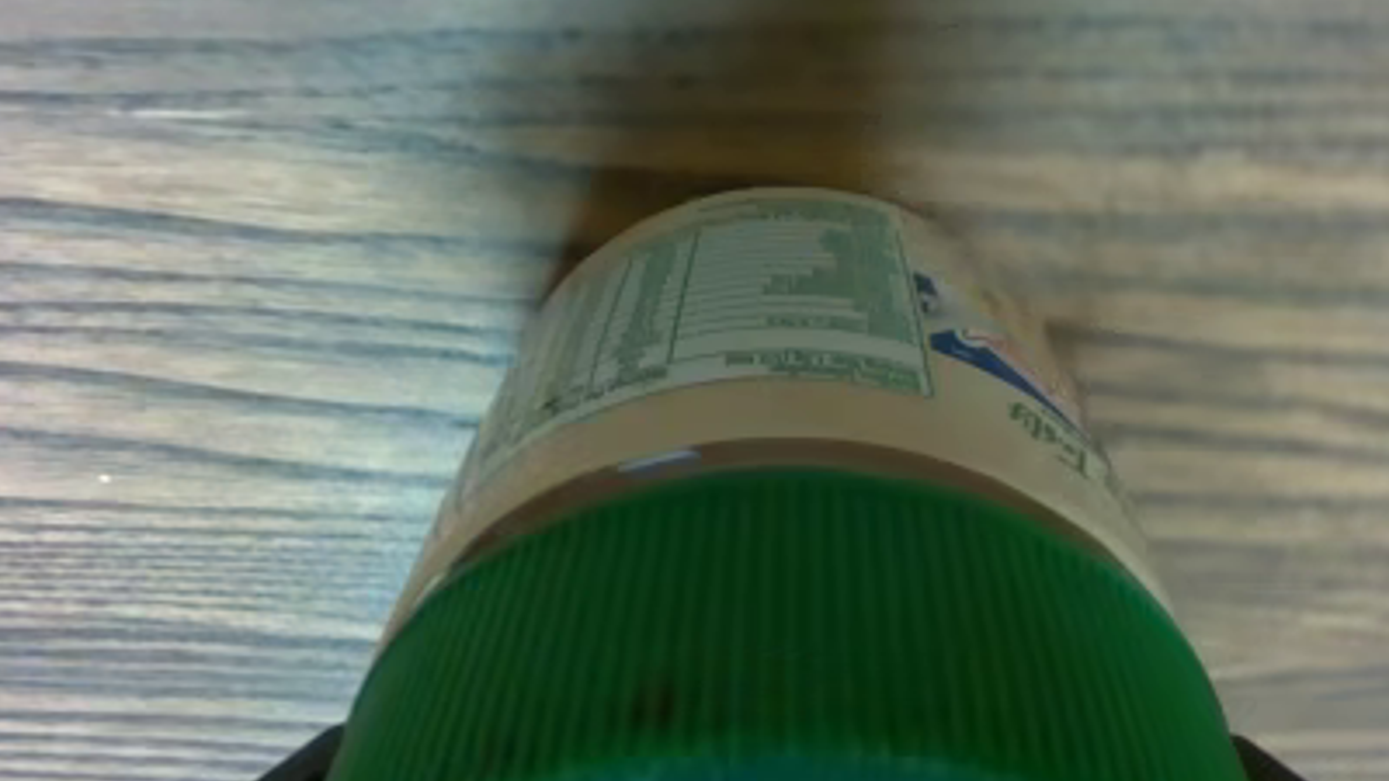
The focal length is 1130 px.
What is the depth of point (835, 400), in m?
0.086
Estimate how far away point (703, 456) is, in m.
0.081
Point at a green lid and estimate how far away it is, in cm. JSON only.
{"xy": [786, 744], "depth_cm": 6.2}
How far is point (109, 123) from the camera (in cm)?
12.2
